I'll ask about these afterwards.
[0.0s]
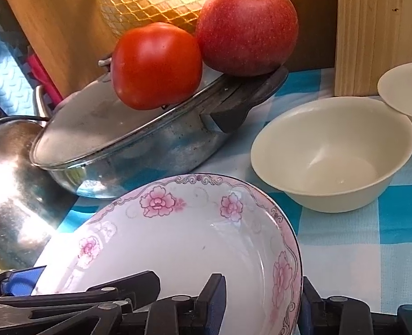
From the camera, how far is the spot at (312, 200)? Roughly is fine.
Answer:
Measured from the camera, the spot at (312, 200) is 8 inches away.
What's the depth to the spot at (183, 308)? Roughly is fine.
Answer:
The spot at (183, 308) is at a depth of 4 inches.
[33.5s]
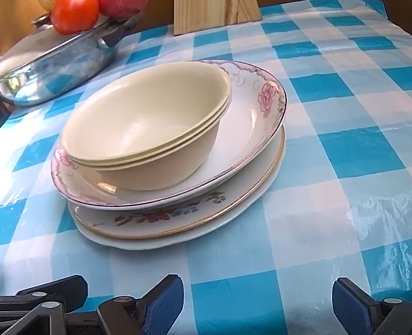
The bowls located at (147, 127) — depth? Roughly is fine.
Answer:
From the look of it, the bowls located at (147, 127) are 10 inches from the camera.
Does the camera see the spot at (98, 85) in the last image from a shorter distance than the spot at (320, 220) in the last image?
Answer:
Nope.
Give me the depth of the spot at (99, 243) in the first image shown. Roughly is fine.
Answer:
Measured from the camera, the spot at (99, 243) in the first image shown is 8 inches away.
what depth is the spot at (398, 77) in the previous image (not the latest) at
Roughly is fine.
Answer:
The distance from the camera to the spot at (398, 77) in the previous image (not the latest) is 10 inches.
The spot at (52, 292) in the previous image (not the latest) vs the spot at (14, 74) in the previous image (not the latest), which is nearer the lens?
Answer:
Out of the spot at (52, 292) in the previous image (not the latest) and the spot at (14, 74) in the previous image (not the latest), closest to the camera is the spot at (52, 292) in the previous image (not the latest).
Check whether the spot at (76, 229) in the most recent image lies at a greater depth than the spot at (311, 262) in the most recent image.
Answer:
Yep.
